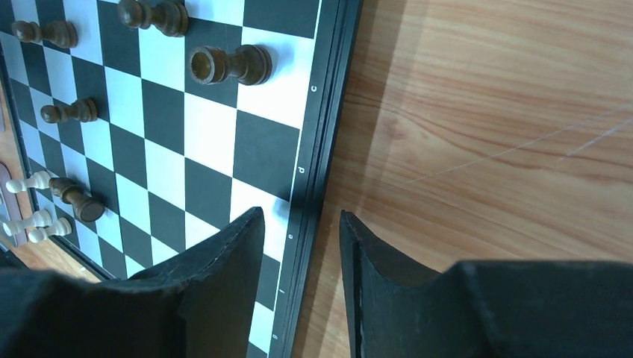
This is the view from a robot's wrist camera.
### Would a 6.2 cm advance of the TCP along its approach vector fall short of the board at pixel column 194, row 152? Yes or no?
No

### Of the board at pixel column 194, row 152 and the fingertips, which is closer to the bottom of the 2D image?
The fingertips

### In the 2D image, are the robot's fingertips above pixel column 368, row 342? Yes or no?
Yes

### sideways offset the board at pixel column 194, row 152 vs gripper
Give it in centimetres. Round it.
Left 6 cm

